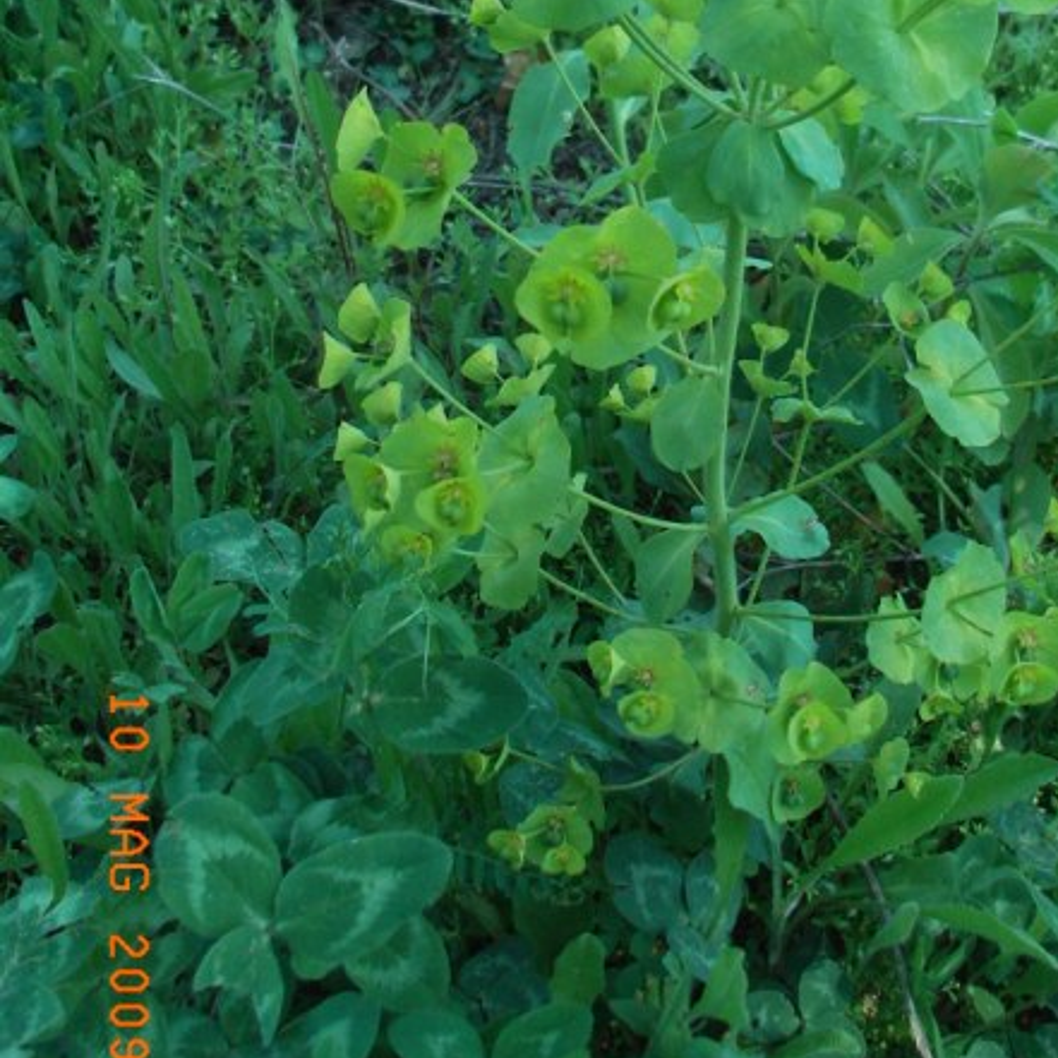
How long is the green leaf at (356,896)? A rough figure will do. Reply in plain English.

4 centimetres end to end.

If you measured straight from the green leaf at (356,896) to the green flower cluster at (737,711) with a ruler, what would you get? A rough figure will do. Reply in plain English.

They're about 10 centimetres apart.

